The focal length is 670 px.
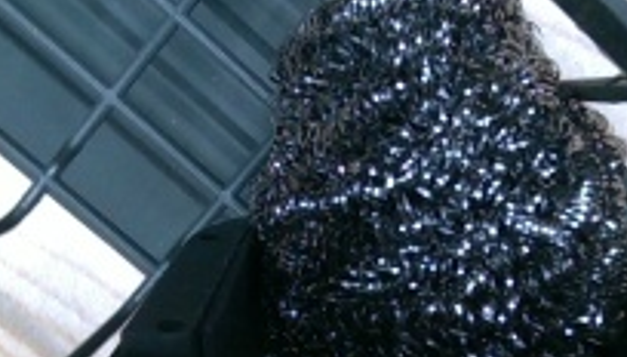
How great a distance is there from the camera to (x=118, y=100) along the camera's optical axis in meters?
0.173

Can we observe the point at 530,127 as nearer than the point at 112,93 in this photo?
Yes

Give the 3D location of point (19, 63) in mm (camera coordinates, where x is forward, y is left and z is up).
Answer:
(172, 71, 27)

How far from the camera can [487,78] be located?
0.080 meters

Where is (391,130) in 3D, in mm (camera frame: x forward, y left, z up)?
(81, -10, 6)

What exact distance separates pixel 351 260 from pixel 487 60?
29 mm

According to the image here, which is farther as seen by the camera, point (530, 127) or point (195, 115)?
point (195, 115)

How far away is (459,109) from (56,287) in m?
0.139

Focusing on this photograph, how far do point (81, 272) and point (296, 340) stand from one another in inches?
4.48

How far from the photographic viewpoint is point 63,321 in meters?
0.184

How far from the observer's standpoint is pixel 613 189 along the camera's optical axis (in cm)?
7.9

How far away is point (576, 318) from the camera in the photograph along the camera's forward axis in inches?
3.05

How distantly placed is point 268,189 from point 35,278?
11.9 centimetres

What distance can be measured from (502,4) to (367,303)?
41 millimetres

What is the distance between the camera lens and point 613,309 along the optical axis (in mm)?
79

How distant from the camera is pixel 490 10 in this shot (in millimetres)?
84

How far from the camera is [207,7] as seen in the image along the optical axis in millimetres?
168

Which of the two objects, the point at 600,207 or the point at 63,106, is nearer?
the point at 600,207

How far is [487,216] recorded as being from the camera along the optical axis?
0.077 meters

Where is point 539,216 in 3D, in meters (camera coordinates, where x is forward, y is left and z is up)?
(0.077, -0.027, -0.005)
